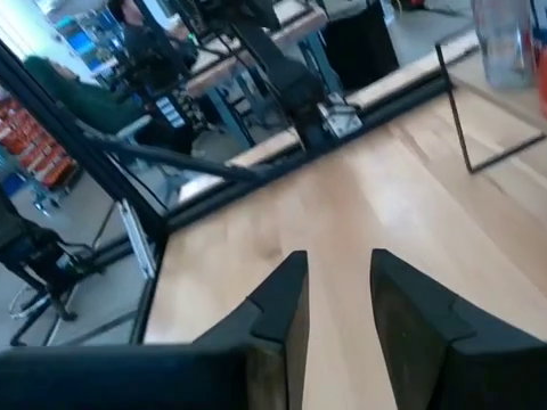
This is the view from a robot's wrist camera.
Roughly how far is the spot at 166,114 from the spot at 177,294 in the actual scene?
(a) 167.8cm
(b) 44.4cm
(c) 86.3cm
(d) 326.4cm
a
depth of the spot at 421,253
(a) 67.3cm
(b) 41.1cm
b
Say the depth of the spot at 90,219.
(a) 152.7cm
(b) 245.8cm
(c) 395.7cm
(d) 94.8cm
c
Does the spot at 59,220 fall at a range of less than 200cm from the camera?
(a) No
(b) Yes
a
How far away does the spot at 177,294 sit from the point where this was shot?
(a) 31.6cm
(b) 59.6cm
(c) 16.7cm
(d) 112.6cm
b
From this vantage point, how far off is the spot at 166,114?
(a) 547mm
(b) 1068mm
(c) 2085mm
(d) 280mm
c
